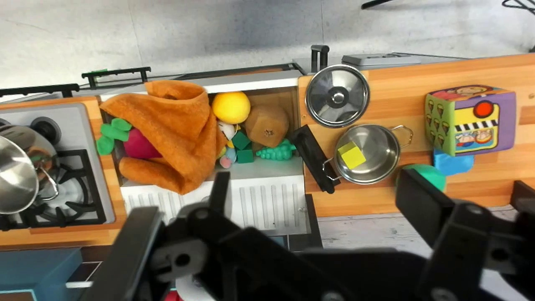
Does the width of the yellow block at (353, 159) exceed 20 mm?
Yes
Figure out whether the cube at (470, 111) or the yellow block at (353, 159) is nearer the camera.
cube
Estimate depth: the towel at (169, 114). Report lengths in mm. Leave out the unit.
494
